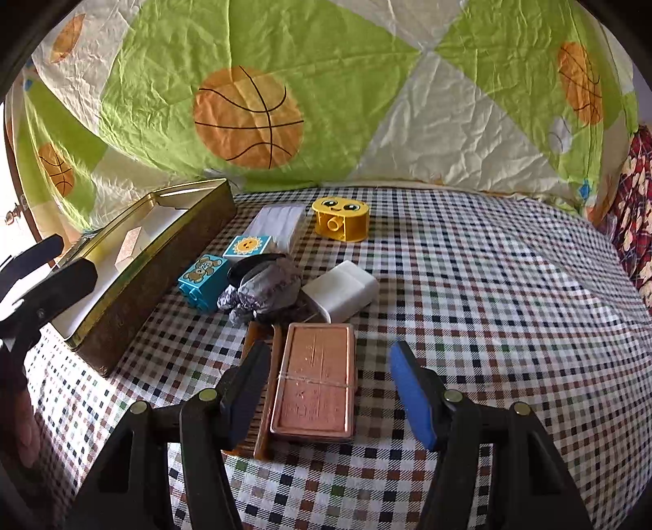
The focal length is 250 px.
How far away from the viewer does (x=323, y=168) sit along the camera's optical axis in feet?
1.037

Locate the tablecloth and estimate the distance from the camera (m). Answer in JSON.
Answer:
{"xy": [489, 285], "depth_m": 0.190}

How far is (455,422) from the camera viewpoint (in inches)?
2.15

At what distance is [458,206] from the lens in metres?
0.294

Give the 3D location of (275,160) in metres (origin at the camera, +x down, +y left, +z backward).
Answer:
(-0.162, 0.072, -0.304)

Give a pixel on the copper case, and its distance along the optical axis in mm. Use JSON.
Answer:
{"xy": [314, 383], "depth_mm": 127}

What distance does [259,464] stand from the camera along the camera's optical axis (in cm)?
10.6

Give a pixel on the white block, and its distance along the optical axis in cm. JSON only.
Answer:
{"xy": [340, 290], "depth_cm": 17.5}

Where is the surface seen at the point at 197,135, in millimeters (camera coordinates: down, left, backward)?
(-202, 184, -272)

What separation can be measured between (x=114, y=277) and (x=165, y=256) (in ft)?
0.409

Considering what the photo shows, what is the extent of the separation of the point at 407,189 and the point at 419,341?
10.06 inches

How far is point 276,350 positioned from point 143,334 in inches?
5.41

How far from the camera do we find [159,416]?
0.057 m

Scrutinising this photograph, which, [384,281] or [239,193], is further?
[239,193]

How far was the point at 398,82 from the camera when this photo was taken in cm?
22.5

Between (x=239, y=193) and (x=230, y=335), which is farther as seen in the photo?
(x=239, y=193)

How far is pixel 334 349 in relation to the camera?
14.3 centimetres

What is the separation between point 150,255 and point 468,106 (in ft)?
1.330

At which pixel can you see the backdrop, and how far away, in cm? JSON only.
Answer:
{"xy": [367, 82], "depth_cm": 22.9}

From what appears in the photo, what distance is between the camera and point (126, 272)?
0.540ft

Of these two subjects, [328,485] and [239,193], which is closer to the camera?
[328,485]

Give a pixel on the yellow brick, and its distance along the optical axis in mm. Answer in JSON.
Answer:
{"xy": [341, 220], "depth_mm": 245}
